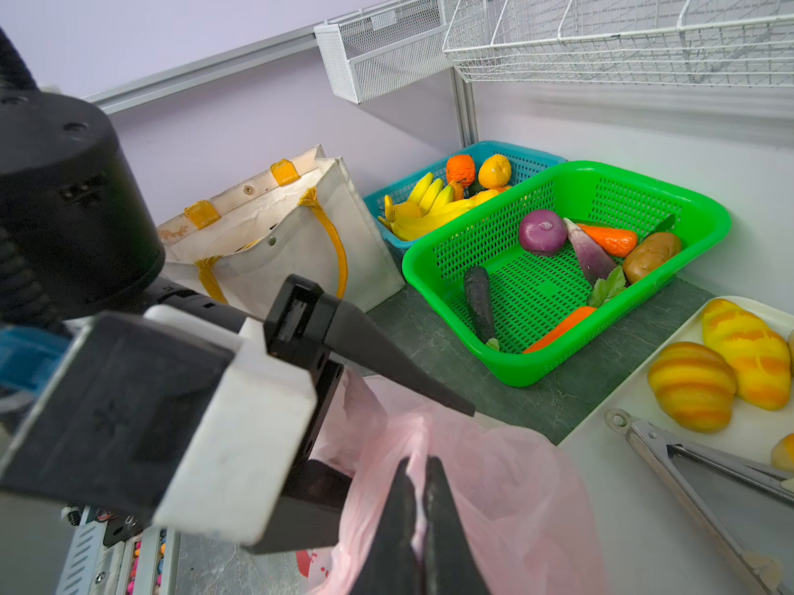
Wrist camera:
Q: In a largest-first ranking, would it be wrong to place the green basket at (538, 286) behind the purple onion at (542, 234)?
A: yes
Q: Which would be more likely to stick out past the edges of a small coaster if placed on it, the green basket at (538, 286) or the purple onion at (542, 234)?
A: the green basket
